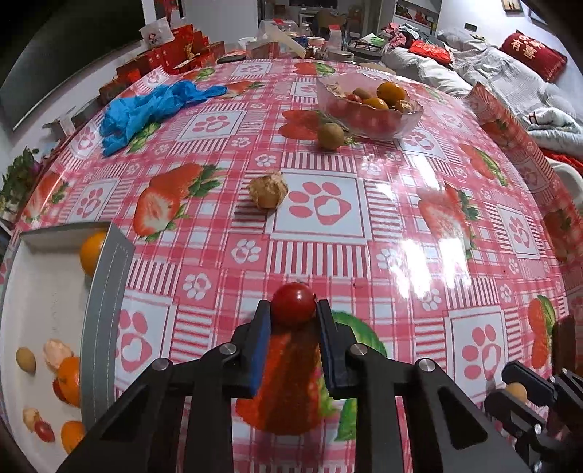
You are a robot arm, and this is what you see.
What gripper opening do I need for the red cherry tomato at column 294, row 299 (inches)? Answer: 0.9 in.
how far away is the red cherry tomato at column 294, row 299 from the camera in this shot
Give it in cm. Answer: 11.5 cm.
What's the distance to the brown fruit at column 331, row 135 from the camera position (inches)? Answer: 7.4 in.
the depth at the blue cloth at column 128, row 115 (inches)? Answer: 9.3 in.
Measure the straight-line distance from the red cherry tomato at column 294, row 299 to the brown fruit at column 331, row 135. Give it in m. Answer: 0.156 m.
